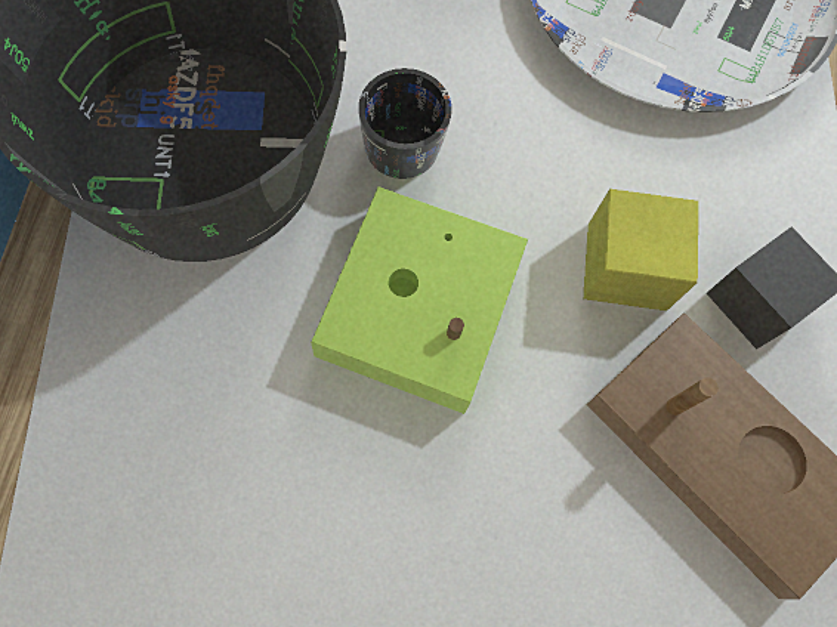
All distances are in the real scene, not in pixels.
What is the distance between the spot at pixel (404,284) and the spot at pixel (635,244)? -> 0.117 meters.
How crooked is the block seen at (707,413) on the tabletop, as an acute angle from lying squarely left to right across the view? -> 47°.
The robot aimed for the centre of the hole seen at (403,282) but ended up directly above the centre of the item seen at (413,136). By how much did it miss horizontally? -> 0.095 meters.
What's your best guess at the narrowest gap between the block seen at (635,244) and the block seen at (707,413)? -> 0.008 meters.
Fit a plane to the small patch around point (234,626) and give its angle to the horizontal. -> 0°.
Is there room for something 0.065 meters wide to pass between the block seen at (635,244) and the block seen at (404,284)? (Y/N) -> N.
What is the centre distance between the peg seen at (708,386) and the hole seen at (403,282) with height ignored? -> 0.146 meters.
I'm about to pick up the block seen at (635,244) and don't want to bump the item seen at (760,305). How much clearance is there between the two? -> 0.021 meters.
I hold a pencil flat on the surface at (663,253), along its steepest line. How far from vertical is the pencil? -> 90°.
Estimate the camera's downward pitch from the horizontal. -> 72°.
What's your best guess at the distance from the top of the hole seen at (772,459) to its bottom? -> 0.006 meters.
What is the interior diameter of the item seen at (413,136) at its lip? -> 0.044 meters.
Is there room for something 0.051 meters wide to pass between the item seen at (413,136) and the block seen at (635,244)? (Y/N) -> Y.
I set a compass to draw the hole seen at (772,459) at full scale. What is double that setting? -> 0.032 meters.
